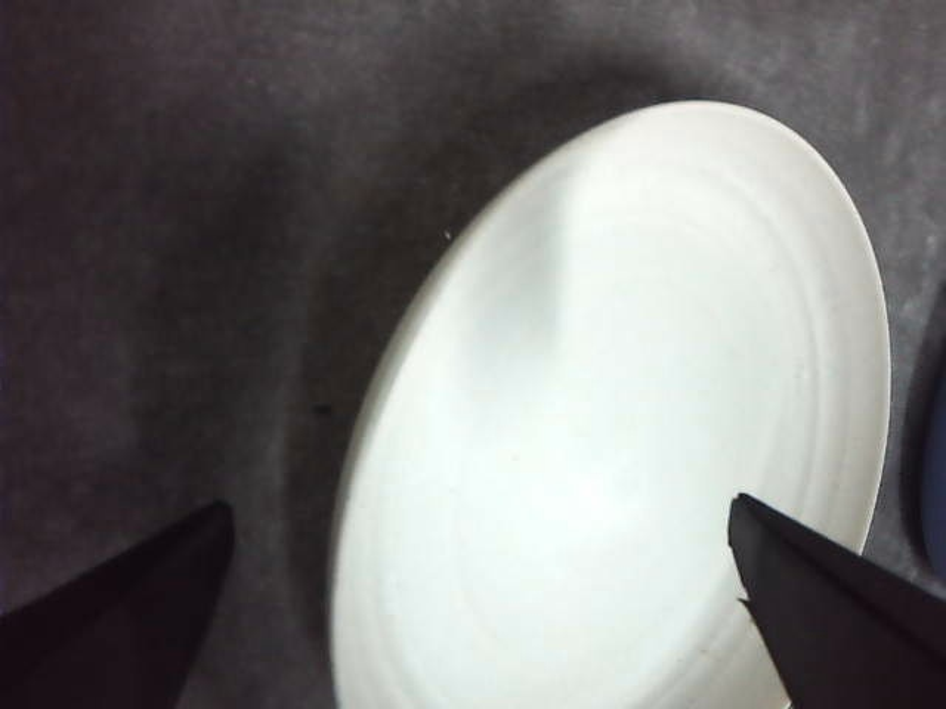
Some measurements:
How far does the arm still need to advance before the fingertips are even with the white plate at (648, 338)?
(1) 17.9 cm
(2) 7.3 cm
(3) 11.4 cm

2

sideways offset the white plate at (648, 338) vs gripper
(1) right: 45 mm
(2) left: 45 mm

1

